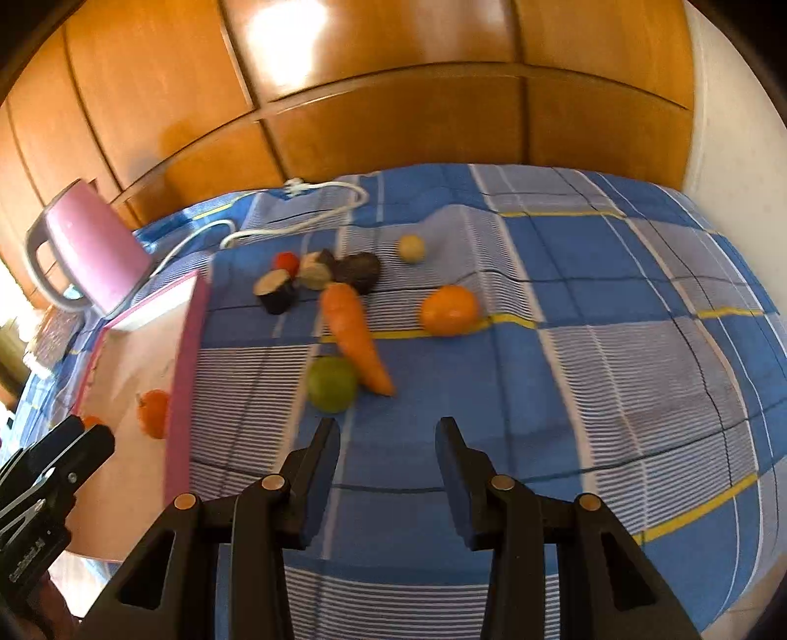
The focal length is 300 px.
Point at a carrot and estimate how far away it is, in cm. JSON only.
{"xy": [340, 303], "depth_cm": 20.9}
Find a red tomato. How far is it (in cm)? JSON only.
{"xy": [285, 261], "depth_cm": 27.3}
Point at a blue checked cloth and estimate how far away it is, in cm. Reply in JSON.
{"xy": [624, 369], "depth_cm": 15.4}
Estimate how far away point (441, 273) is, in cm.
24.3
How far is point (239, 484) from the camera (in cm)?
15.7
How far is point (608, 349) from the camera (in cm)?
16.7
